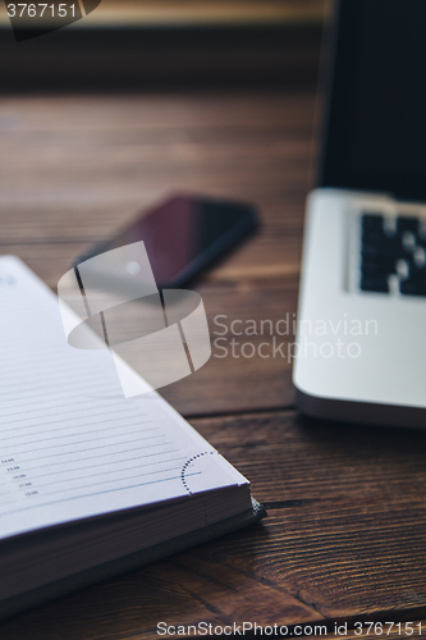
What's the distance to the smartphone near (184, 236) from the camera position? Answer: about 53.3 centimeters
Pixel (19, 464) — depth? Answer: about 35.6 centimeters
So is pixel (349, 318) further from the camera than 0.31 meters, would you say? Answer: yes
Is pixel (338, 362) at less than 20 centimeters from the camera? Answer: no
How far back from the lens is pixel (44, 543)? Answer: about 33.5 centimeters
